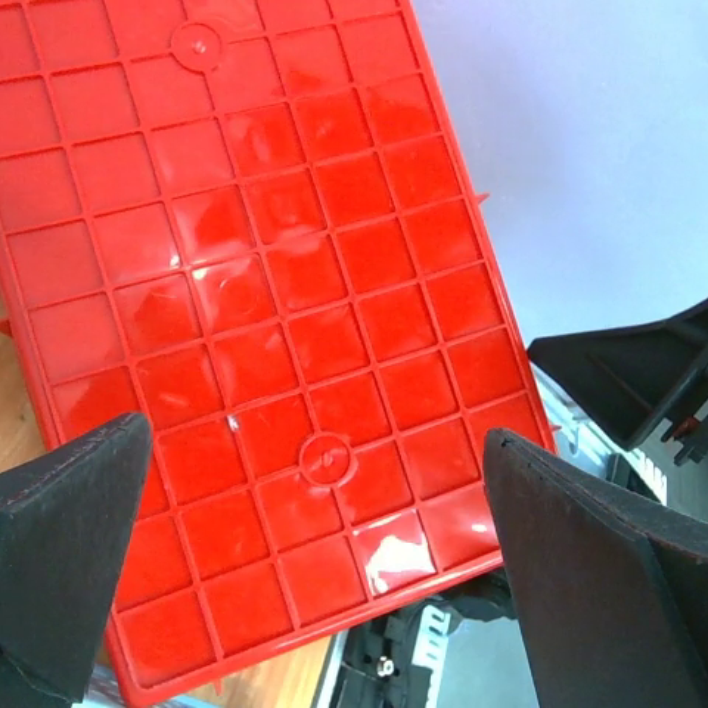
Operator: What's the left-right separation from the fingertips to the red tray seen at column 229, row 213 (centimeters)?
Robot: 5 centimeters left.
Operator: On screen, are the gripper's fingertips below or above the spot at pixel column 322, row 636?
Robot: Above.
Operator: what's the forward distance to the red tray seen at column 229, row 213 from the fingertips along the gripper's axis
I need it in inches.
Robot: Approximately 7 inches.
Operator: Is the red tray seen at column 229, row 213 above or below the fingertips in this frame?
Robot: Above.
